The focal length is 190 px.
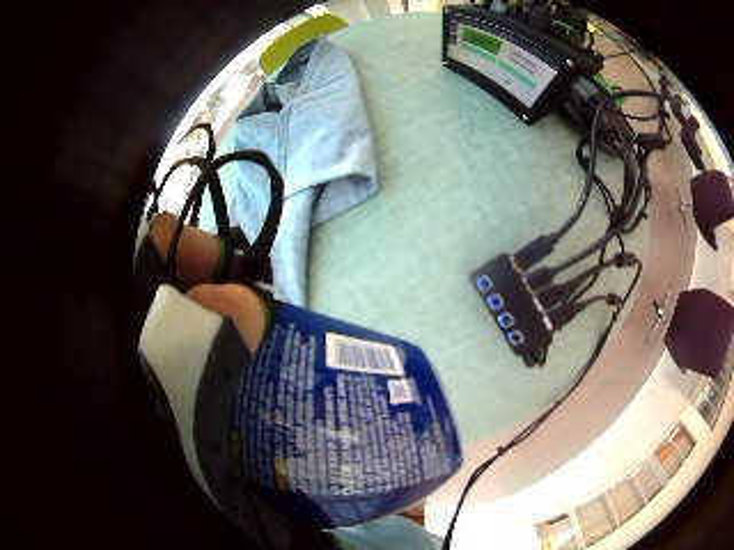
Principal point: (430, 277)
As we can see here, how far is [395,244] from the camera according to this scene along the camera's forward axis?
0.168 meters

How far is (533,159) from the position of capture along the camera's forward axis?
0.142 m

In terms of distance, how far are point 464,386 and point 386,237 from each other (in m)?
0.193

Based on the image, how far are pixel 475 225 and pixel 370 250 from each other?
0.328 ft

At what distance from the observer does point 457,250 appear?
0.167 meters

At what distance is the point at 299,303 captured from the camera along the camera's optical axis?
18.1 cm

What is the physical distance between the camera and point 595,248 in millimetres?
109

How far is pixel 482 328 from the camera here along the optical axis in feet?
0.602

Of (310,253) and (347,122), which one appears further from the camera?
(310,253)

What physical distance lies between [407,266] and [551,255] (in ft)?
0.472

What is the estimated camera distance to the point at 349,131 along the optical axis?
124mm

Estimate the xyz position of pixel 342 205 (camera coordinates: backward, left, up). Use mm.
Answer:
(-158, 83, 69)

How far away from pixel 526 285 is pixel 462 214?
81 millimetres

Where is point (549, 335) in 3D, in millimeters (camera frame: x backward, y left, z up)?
(-132, -99, -49)

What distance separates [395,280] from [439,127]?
15.6 centimetres

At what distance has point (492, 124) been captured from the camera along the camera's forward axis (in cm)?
13.8

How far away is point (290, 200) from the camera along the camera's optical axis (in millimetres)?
142

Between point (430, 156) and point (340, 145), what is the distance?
8.2 centimetres

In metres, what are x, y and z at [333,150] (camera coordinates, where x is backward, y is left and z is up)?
(-0.127, 0.086, 0.113)
